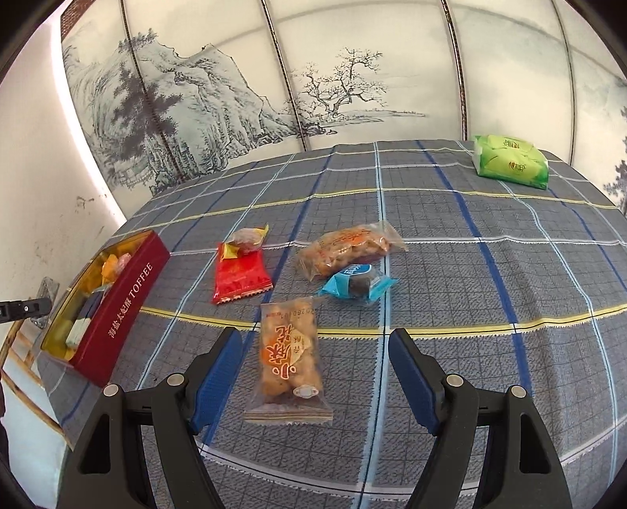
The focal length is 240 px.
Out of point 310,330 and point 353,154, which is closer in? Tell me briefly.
Pretty sure it's point 310,330.
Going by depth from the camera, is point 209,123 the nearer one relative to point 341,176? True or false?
false
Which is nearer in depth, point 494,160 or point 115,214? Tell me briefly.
Point 494,160 is nearer the lens.
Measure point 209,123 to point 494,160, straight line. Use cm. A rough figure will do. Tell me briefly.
Somewhere around 80 cm.
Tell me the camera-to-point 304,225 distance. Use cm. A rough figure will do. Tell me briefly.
Estimated at 30 cm.
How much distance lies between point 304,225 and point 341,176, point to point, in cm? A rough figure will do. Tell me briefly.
15 cm or so.
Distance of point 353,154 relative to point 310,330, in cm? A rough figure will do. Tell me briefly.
Around 43 cm, point to point.
